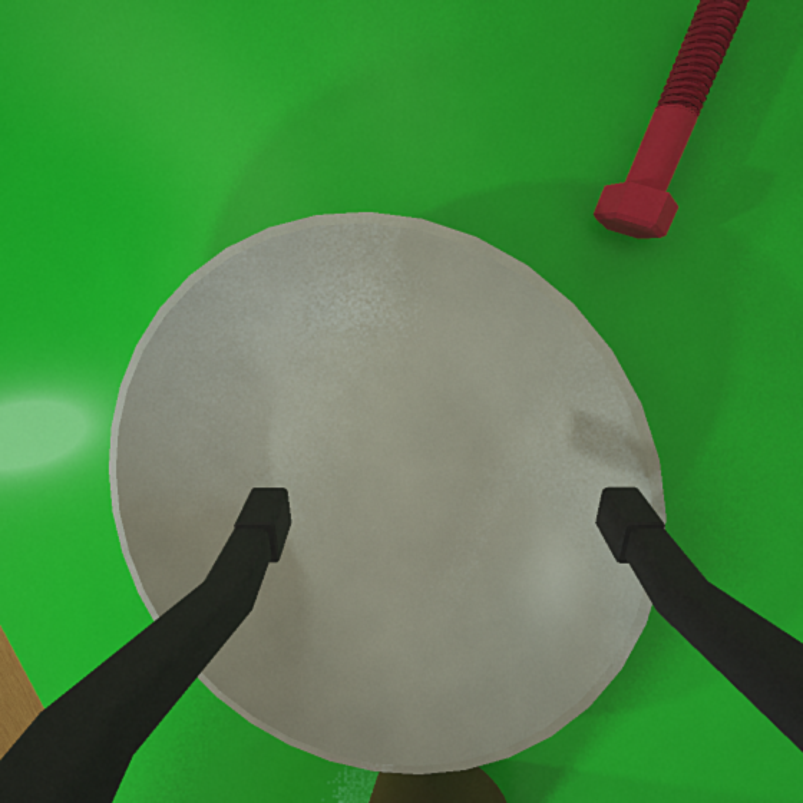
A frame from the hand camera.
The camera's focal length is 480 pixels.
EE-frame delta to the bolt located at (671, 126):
Right by 6 centimeters; up by 9 centimeters; forward by 5 centimeters
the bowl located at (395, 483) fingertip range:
6 centimeters
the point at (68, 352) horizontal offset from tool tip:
Left by 16 centimeters
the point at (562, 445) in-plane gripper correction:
Right by 4 centimeters; up by 0 centimeters
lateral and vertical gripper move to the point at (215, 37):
Left by 8 centimeters; up by 12 centimeters
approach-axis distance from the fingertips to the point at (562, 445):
3 centimeters
